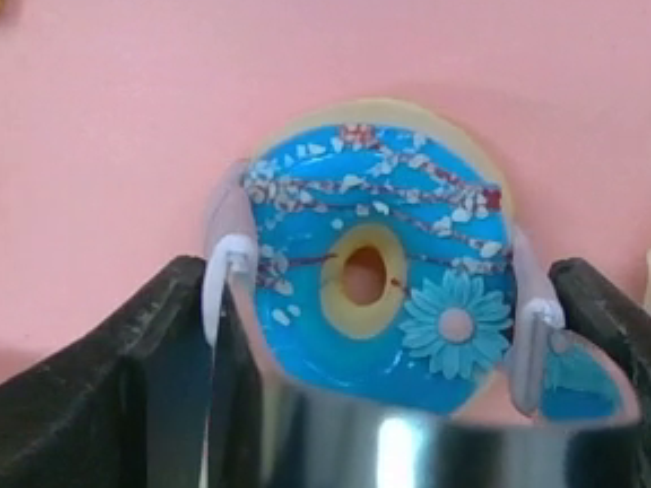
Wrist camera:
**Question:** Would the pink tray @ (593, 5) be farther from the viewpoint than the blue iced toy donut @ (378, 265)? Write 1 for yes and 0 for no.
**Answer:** 1

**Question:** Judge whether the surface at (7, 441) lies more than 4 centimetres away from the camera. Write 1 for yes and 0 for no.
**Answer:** 1

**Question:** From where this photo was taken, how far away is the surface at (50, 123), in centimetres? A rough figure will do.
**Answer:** 23

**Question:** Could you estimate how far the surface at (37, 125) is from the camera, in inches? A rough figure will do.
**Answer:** 9

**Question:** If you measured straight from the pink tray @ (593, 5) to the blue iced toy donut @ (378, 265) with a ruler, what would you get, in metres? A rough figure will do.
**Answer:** 0.08

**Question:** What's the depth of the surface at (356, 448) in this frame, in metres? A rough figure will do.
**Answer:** 0.10

